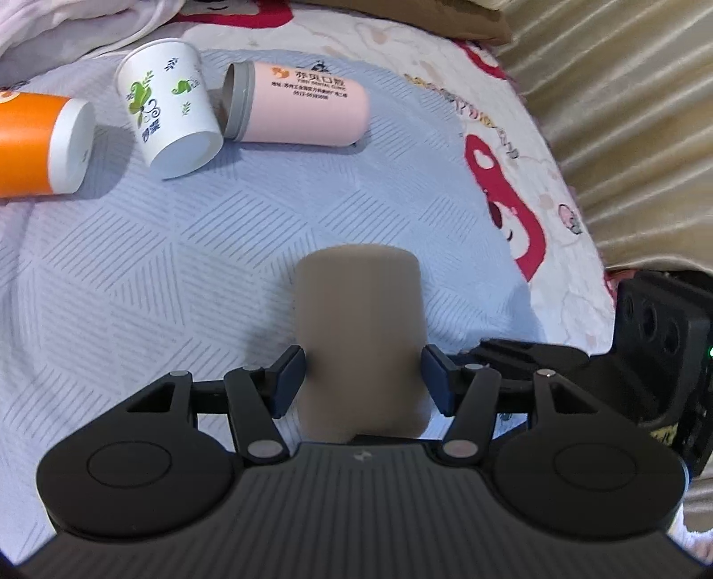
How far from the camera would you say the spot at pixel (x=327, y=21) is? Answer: 0.375 metres
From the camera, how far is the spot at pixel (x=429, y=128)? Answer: 0.369 metres
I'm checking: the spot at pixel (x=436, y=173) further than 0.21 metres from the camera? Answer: yes
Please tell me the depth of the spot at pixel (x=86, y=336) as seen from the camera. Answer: 0.144 metres
